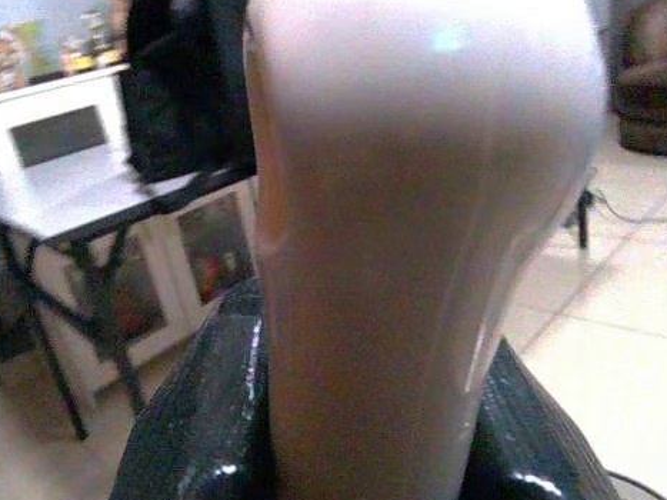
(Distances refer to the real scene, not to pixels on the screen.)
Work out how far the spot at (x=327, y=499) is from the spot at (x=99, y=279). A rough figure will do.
approx. 97 centimetres

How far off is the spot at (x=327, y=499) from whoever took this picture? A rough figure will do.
approx. 6 centimetres

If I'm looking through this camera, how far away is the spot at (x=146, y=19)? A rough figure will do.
approx. 88 centimetres

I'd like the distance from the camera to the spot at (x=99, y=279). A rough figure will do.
approx. 95 centimetres

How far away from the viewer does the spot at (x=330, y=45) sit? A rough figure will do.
approx. 5 centimetres

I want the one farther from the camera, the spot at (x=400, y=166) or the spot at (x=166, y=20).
the spot at (x=166, y=20)

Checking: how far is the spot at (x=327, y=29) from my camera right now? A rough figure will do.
approx. 5 centimetres

